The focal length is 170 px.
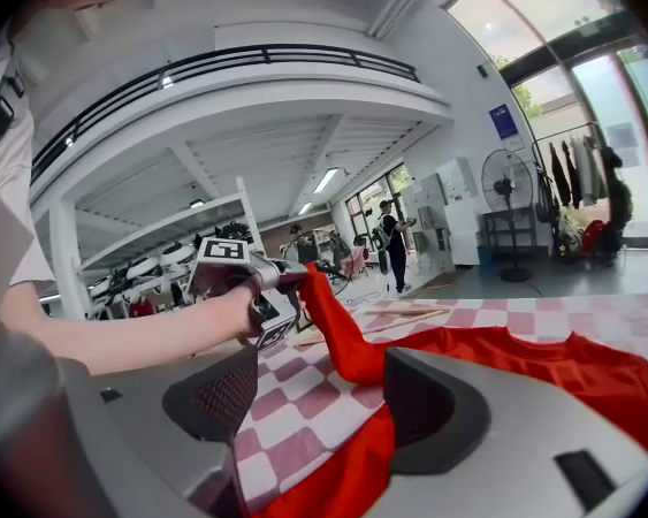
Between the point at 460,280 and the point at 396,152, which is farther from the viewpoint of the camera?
the point at 396,152

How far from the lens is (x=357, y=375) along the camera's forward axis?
0.272 metres

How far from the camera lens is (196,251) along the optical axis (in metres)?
1.382

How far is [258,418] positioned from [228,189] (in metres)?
3.645

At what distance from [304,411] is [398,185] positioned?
15.497 feet

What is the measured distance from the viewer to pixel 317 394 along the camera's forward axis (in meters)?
0.287

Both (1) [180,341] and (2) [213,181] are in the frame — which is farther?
(2) [213,181]

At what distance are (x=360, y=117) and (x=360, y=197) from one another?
9.150ft

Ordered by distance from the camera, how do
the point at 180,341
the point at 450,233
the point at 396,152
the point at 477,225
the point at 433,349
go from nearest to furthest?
the point at 180,341 < the point at 433,349 < the point at 477,225 < the point at 450,233 < the point at 396,152

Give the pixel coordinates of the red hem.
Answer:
(327, 482)

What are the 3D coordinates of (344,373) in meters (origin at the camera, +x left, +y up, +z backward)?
(-0.037, -0.201, -0.271)

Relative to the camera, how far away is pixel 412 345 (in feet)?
1.000

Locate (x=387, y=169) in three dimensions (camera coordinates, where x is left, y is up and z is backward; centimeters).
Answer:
(-160.7, 226.7, -401.2)

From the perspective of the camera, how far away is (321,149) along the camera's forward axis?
2562 mm

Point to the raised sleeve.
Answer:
[343, 337]

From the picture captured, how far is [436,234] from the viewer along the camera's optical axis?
278.1 cm

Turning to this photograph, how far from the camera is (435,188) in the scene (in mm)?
2541

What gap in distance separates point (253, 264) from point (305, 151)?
3.154m

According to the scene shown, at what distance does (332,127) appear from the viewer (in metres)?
2.067
